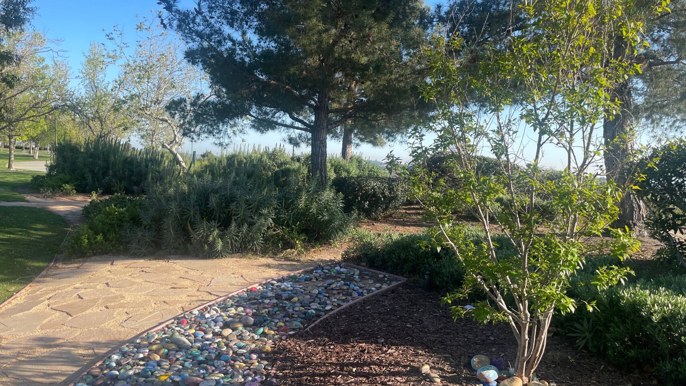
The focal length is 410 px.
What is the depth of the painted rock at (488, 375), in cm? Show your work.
Edges: (476, 374), (498, 375)
Real size ~ 14.8 cm
Apparent size = sqrt((498 - 476)**2 + (375 - 374)**2) = 22 px
Depth = focal length * real size / apparent size = 410 * 14.8 / 22 = 275.8 cm
